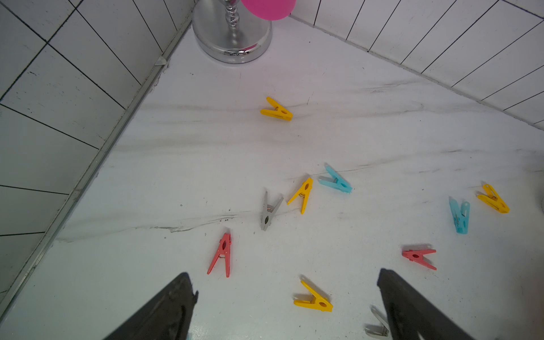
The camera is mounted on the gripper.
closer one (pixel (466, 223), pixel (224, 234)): Pixel (224, 234)
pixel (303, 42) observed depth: 39.2 centimeters
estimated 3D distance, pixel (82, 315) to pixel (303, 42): 53.9 centimeters
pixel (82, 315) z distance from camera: 24.5 centimeters
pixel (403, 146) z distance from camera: 36.6 centimeters
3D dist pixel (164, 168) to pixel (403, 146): 42.5 centimeters
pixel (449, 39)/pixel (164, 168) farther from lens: Pixel (449, 39)
